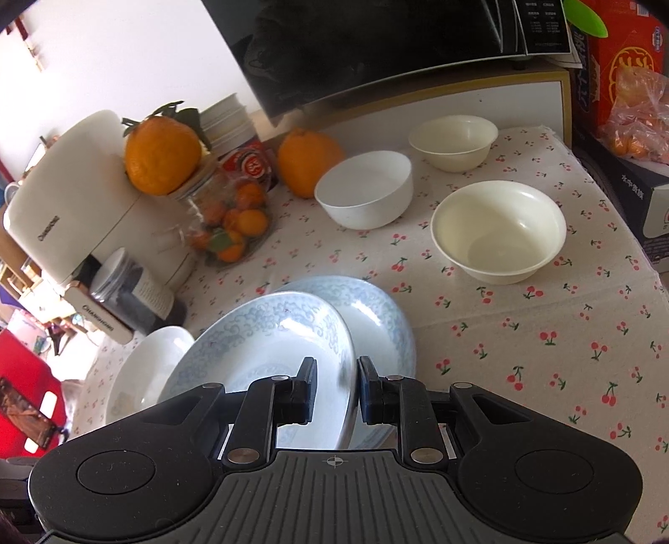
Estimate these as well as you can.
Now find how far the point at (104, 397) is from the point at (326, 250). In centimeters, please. 38.7 centimeters
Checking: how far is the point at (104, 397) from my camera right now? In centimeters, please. 34.0 centimeters
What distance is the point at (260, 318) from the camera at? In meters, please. 0.204 meters
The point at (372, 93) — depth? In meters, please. 0.425 meters
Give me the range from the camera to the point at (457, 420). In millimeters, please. 74 millimeters
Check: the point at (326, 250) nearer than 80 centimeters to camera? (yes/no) Yes
